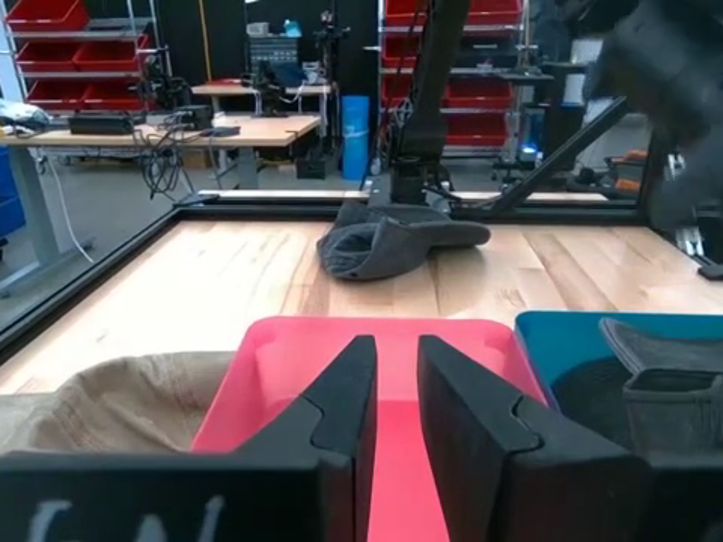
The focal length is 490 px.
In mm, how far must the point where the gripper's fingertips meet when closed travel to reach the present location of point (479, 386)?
33

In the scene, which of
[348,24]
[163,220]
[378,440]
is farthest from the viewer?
[348,24]

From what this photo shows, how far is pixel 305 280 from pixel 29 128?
2.778 meters

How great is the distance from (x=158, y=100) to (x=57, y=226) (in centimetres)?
118.7

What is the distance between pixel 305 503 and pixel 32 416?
1.043 ft

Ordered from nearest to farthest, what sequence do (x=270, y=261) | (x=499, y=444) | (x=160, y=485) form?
(x=160, y=485) → (x=499, y=444) → (x=270, y=261)

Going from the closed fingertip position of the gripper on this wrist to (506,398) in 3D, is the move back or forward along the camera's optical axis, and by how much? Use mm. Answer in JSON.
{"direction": "back", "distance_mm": 36}

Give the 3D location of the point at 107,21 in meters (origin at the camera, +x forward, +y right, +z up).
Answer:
(4.807, -2.533, 2.486)

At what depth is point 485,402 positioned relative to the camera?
72 millimetres

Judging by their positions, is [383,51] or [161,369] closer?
[161,369]

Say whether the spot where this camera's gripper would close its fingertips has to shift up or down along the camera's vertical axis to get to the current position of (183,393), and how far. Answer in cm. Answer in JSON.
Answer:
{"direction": "down", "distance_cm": 6.6}

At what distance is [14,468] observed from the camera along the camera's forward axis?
3.4 cm

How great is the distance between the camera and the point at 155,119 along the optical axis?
2.454 m

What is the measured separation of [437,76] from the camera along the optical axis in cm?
61.9

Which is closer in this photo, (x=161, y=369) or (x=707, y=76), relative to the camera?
(x=707, y=76)

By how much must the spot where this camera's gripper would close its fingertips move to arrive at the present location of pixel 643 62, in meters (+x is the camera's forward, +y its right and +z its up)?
(0.168, 0.152, 0.139)

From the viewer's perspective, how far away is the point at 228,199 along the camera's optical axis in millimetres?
852

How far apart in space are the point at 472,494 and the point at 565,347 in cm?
32.9

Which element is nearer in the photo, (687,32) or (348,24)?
(687,32)

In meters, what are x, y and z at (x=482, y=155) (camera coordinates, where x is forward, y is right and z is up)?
(4.370, 1.077, 1.025)

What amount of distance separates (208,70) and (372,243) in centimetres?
494.1

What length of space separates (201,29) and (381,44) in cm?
179.0

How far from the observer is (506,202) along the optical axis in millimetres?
776

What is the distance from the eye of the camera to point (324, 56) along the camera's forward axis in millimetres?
4453

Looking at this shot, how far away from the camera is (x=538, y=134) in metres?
3.727

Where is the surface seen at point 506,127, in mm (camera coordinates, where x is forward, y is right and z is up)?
(4512, 1333, 1322)

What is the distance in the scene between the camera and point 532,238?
710 mm
